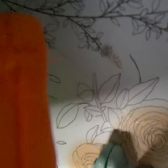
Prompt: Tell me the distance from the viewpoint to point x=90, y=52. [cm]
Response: 8 cm

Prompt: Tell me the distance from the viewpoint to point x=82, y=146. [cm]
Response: 11 cm

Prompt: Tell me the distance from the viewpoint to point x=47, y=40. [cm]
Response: 9 cm

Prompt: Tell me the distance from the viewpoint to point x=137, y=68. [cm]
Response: 7 cm

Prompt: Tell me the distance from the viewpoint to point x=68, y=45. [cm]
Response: 9 cm

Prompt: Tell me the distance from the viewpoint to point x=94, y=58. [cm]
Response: 8 cm

